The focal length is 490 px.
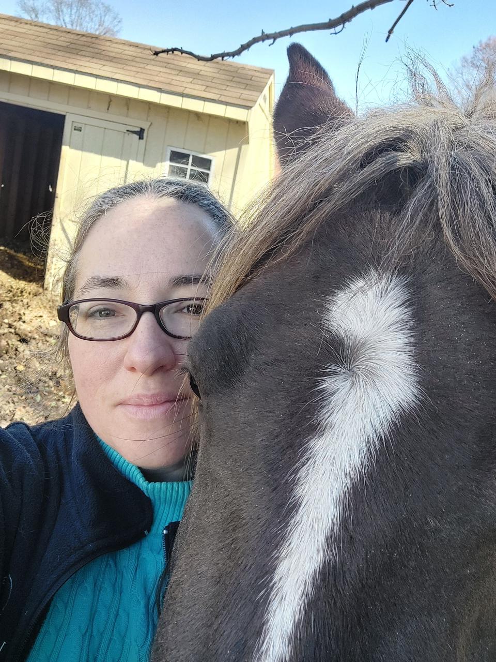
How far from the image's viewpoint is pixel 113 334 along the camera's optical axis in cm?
150

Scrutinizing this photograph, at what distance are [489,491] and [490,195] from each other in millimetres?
683

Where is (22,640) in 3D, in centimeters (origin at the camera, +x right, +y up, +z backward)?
(-54, -73, -117)

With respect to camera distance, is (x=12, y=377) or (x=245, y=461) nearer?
(x=245, y=461)

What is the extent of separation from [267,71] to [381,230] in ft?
33.5

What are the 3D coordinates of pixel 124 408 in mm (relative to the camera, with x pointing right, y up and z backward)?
(-367, -230, -1461)

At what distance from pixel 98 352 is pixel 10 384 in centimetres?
447

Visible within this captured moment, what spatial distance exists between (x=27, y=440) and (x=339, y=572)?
1046 mm

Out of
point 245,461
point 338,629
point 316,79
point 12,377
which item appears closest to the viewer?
point 338,629

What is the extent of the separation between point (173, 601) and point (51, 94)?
8.92m

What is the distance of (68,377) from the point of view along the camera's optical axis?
217 centimetres

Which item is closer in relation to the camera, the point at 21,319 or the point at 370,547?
the point at 370,547

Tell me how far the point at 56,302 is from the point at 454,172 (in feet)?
24.2

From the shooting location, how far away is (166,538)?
1381mm

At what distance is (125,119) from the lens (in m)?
8.03

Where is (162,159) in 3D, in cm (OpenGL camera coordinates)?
(-141, 284, -811)

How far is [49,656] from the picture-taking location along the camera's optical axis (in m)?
1.20

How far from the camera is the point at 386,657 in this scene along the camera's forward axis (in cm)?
83

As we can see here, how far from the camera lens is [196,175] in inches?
108

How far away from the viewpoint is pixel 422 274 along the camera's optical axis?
1074 millimetres

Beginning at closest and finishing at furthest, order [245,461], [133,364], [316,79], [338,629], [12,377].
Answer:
[338,629], [245,461], [133,364], [316,79], [12,377]

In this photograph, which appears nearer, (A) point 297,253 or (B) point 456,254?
(B) point 456,254

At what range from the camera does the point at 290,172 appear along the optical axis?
1469mm
